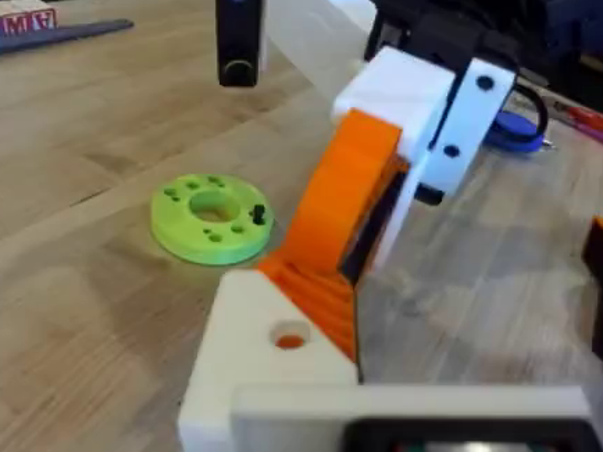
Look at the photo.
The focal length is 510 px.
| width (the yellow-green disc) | 0.087 meters |
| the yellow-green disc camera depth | 0.405 meters |
